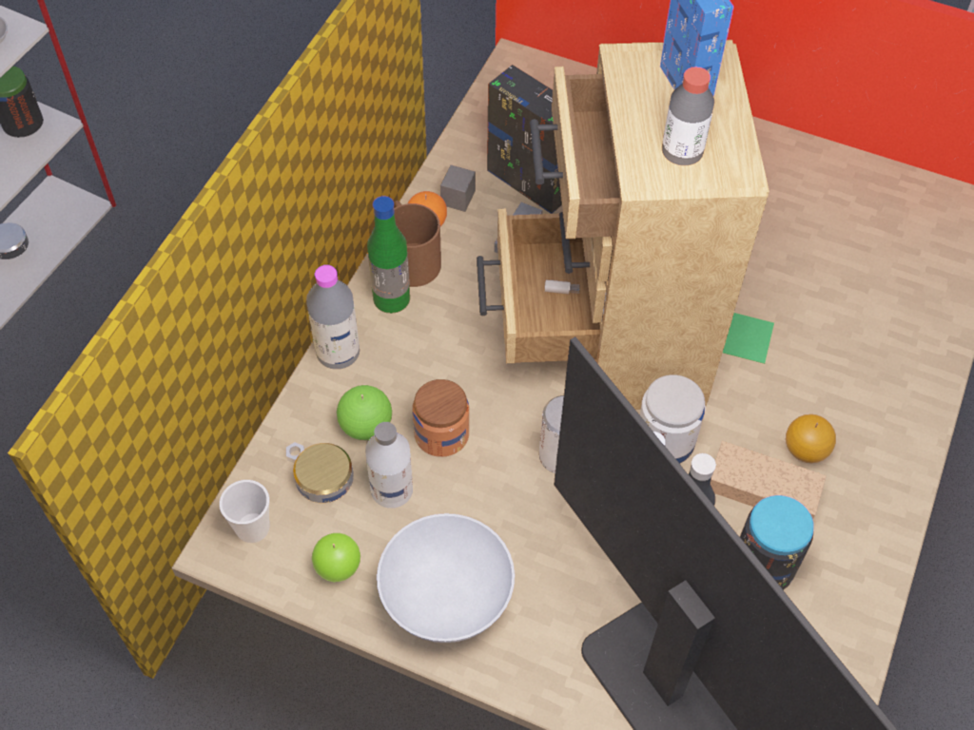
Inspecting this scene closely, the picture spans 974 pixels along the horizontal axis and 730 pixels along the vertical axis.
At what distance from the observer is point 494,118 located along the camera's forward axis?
2.097m

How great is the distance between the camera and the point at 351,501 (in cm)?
186.6

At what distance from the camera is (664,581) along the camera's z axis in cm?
156.8

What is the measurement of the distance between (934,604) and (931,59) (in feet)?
3.402

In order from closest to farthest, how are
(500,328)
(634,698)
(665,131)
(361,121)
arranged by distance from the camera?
(665,131), (634,698), (500,328), (361,121)

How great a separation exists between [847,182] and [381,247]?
2.751ft

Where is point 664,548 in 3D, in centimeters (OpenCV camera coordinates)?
(20.9, 21.7, 151.9)

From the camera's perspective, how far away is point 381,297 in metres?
2.017

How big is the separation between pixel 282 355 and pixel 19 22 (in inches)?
33.70

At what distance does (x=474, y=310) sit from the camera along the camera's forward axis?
6.742 feet

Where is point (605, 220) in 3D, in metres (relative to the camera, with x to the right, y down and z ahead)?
(0.148, -0.181, 1.611)

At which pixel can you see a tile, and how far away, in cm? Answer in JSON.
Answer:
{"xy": [749, 337], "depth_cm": 202.8}

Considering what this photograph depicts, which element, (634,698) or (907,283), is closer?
(634,698)

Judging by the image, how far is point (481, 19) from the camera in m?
3.332

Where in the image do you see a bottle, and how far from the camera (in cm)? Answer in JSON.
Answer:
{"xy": [389, 467], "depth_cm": 176.2}

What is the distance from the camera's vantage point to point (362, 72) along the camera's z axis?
7.530 ft

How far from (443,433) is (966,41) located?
101.2 cm

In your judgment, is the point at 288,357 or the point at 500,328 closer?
the point at 500,328

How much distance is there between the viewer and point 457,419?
6.026 feet
